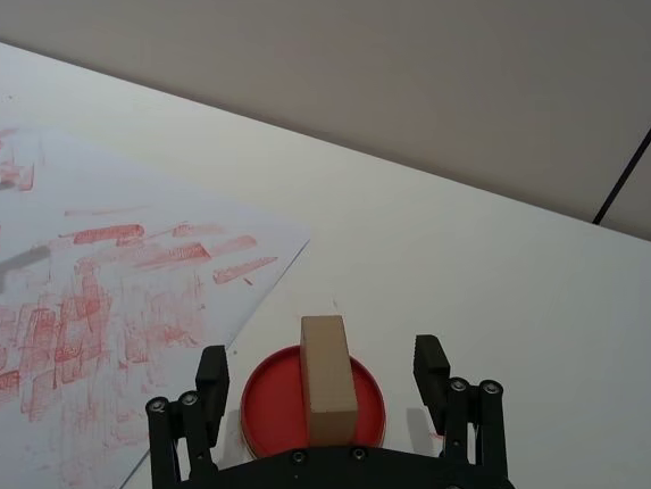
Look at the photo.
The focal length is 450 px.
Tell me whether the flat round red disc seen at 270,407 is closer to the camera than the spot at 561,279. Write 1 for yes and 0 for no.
1
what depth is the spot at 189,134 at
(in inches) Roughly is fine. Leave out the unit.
15
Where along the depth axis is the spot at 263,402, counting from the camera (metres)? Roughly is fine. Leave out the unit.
0.19
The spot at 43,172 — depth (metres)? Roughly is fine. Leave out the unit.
0.31
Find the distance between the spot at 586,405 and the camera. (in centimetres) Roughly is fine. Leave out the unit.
22
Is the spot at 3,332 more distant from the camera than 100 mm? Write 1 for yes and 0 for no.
1
